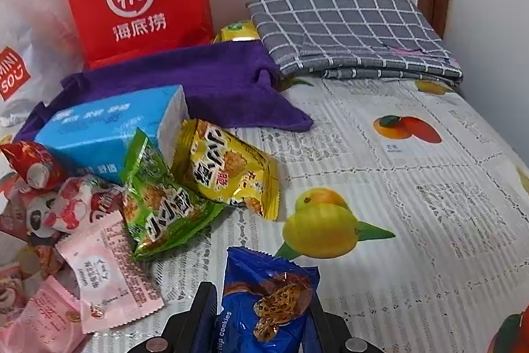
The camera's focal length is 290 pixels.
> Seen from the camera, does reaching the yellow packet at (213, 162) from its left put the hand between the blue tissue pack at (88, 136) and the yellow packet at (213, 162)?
yes
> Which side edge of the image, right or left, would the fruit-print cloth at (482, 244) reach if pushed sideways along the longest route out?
left
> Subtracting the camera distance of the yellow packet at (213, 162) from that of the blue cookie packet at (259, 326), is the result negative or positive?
negative
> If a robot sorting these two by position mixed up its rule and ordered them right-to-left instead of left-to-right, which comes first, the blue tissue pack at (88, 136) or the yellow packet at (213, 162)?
the yellow packet
